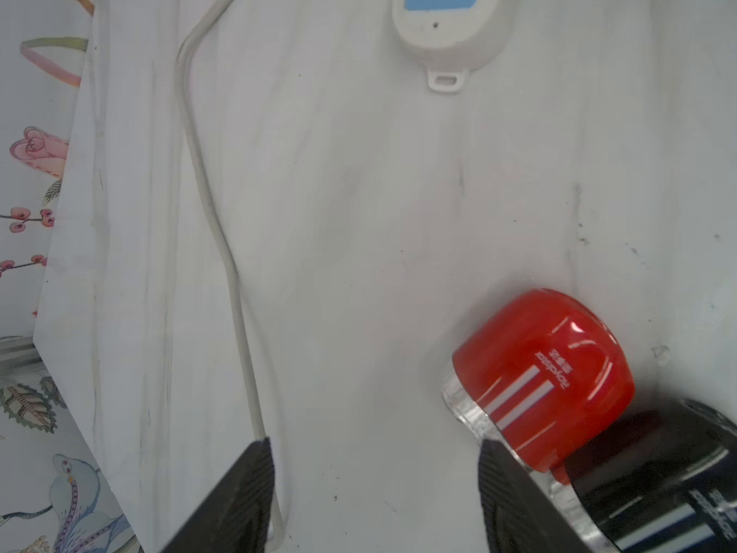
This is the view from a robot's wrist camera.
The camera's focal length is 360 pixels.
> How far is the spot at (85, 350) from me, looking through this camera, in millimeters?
414 millimeters
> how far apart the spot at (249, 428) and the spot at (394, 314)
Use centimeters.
15.2 centimeters
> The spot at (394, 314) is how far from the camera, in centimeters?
20.6 centimeters
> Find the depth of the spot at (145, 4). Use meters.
0.303 meters
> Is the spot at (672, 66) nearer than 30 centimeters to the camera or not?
Yep
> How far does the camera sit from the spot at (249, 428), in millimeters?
279 millimeters
